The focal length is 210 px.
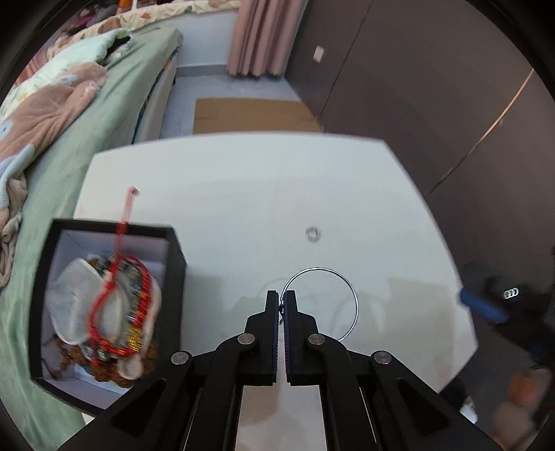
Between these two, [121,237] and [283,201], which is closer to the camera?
[121,237]

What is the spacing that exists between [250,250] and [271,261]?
1.9 centimetres

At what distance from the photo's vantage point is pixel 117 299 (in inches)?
3.96

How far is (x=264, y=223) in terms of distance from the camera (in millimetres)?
190

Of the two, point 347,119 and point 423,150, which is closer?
point 423,150

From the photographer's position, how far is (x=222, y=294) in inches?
6.09

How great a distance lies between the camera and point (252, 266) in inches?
6.69

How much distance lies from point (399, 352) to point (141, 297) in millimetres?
216

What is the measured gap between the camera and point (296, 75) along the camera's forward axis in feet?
3.790

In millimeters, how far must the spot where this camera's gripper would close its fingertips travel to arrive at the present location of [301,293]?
42

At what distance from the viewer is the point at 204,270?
0.523 ft

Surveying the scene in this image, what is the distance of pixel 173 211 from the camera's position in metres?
0.175

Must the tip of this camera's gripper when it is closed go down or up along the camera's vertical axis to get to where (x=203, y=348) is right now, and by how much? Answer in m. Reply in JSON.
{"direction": "down", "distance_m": 0.042}

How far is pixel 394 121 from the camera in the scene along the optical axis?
605 millimetres

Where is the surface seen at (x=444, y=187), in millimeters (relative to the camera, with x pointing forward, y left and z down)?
(487, -498, -162)

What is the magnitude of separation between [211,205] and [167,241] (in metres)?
0.091

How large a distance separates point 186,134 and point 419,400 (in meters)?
1.071

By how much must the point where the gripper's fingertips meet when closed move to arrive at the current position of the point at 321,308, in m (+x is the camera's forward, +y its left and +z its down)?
(0.036, -0.034, 0.020)

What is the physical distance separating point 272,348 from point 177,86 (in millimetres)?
1607

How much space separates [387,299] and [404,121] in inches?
27.21

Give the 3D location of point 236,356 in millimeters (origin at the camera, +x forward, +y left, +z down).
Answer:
(63, 14, 39)

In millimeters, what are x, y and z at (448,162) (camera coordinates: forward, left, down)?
(453, -500, -233)

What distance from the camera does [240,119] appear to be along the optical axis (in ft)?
3.130

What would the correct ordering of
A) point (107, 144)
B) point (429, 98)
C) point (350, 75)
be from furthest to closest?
point (350, 75) → point (429, 98) → point (107, 144)

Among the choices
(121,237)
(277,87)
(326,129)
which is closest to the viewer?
(121,237)

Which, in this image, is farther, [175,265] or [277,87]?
[277,87]

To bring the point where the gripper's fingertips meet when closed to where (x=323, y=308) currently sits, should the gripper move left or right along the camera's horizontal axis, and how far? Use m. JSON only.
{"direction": "right", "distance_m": 0.036}
